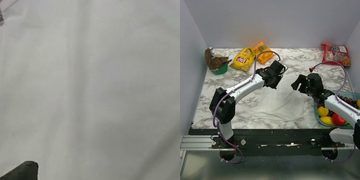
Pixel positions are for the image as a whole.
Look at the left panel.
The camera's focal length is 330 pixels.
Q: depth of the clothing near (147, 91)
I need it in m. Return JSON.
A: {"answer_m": 0.276}
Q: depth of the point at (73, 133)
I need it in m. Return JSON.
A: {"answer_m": 0.315}
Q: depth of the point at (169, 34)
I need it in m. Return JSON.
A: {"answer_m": 0.271}
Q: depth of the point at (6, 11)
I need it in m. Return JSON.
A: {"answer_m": 0.390}
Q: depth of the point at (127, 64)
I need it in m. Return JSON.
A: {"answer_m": 0.291}
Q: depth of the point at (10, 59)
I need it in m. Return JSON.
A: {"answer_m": 0.378}
